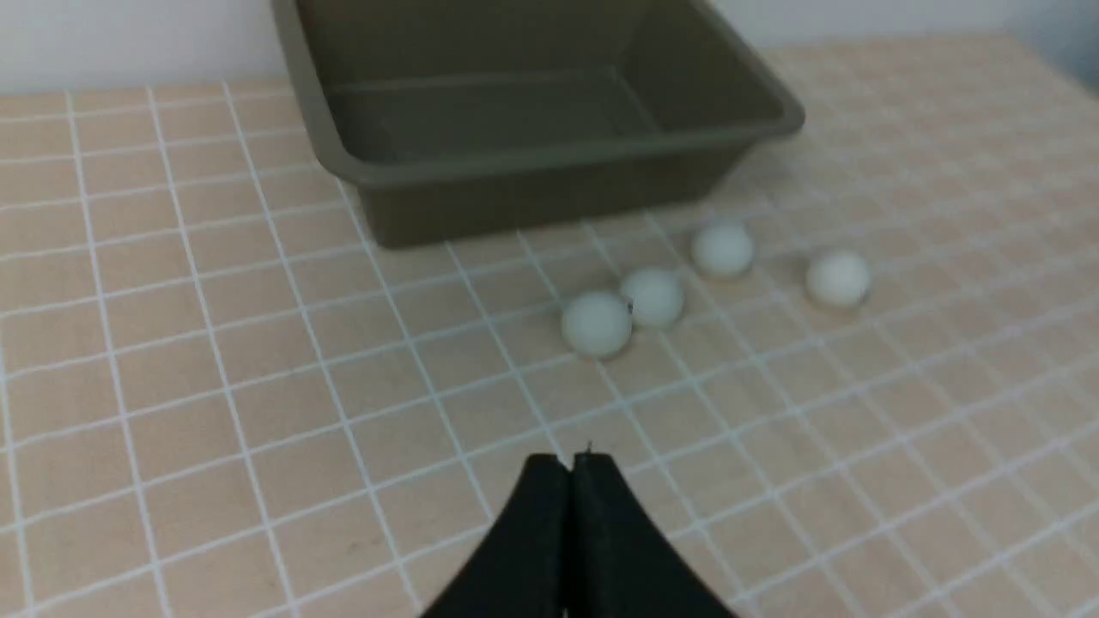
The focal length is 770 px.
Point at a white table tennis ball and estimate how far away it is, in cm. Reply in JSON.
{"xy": [650, 288], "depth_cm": 47.3}
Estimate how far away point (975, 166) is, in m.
0.71
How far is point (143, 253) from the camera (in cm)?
43.3
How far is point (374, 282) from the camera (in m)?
0.46
